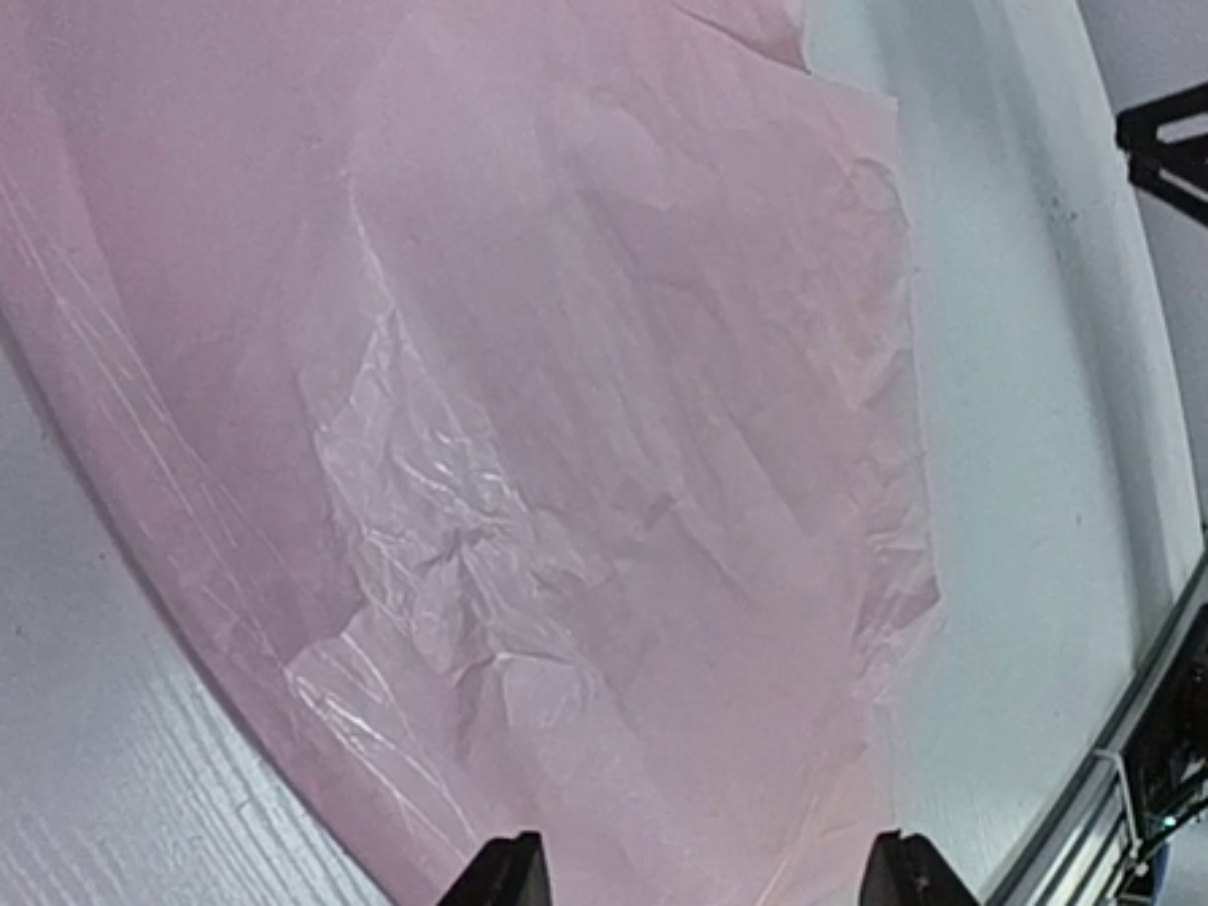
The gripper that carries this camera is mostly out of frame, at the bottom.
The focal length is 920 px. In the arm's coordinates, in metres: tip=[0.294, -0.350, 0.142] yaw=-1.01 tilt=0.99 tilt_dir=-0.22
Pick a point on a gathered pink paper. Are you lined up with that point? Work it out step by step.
Gathered pink paper: pixel (438, 249)
Where the gripper would land if lowered vertically: (337, 735)
Gap right in the picture ≈ 0.001 m
Gap up in the picture ≈ 0.092 m
Picture right, in the arm's axes = (cos(yaw), sin(yaw)) = (cos(-1.01), sin(-1.01)) = (0.532, -0.847)
Picture up, in the arm's axes = (-sin(yaw), cos(yaw)) = (0.847, 0.532)
Move = gap right × picture right + gap up × picture up = 0.001 × (0.532, -0.847) + 0.092 × (0.847, 0.532) = (0.078, 0.048) m
New position = tip + move = (0.294, -0.350) + (0.078, 0.048) = (0.372, -0.302) m
Length of the move = √(0.078² + 0.048²) = 0.092 m
Lined up (within 0.02 m)? 0.092 ≥ 0.02, so no
